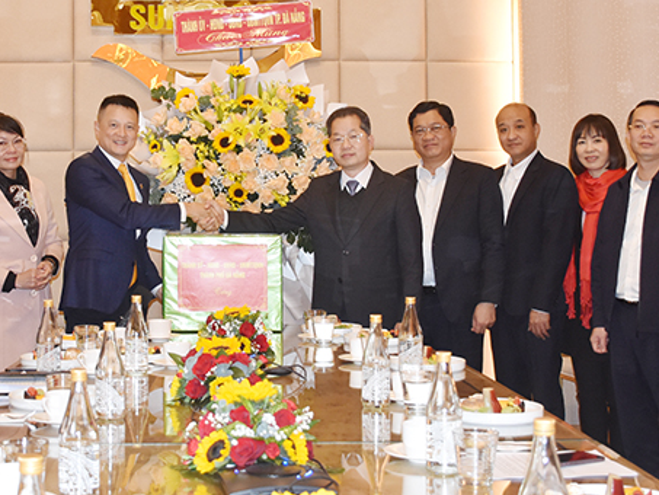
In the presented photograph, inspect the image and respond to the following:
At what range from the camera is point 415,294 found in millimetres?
3844

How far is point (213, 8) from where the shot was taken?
5.30 metres

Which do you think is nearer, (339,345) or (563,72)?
(339,345)

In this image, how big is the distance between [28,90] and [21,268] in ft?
5.68

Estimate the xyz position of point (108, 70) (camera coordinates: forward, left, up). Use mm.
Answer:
(5253, 1279, 1023)

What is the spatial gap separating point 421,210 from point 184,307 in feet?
4.93

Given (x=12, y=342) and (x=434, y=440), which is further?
(x=12, y=342)

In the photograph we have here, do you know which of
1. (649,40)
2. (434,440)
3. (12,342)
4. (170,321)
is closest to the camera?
(434,440)

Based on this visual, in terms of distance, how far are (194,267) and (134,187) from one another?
1045 mm

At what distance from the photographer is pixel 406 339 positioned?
2.55m

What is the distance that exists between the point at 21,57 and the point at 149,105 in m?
0.81

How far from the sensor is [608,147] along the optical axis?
13.8 ft

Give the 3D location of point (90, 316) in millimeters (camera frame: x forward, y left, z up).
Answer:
(3867, 1006, -292)

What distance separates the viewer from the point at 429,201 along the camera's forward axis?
4.18 m

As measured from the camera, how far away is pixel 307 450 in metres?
1.60

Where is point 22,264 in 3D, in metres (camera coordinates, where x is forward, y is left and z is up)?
(3.85, 1.30, -0.07)

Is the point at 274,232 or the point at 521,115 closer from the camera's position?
the point at 274,232

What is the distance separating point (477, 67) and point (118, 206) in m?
2.61

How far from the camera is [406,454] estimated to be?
1.76m

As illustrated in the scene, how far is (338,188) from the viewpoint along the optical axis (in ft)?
12.7

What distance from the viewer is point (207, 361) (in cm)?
207

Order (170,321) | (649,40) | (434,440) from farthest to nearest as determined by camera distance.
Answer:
1. (649,40)
2. (170,321)
3. (434,440)

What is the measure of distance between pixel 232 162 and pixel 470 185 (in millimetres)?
1236
